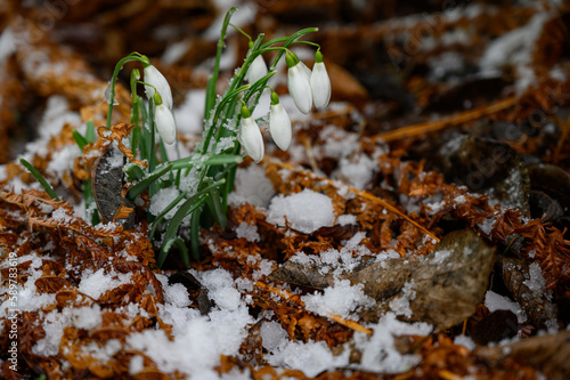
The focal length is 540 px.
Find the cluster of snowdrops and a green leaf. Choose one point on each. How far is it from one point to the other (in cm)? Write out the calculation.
Cluster of snowdrops: at (218, 136), depth: about 24.1 cm
Green leaf: at (217, 66), depth: about 25.0 cm
Gap in the image plane: about 3.3 cm
Depth gap = 25.0 - 24.1 = 0.9 cm
Straight-line distance = sqrt(gap in the image plane^2 + depth gap^2) = sqrt(3.3^2 + 0.9^2) = 3.4 cm
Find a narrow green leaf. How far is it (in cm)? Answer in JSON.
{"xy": [181, 216], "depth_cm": 22.4}
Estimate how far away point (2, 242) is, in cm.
23.7
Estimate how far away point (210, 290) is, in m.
0.240
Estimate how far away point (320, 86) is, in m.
0.226
